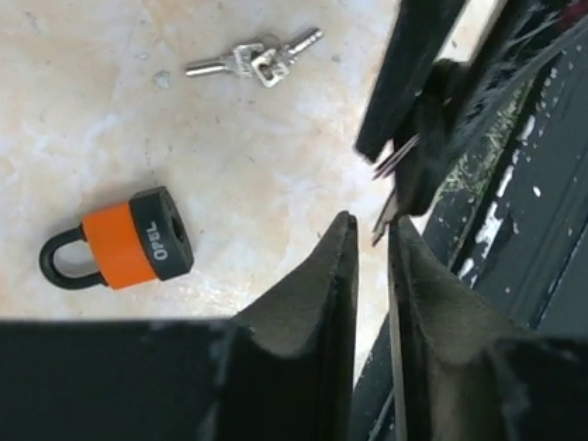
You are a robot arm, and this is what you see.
The length of the small orange padlock at pixel (137, 238) is about 7 centimetres.
Measured across, the small orange padlock at pixel (137, 238) comes to 4 centimetres.
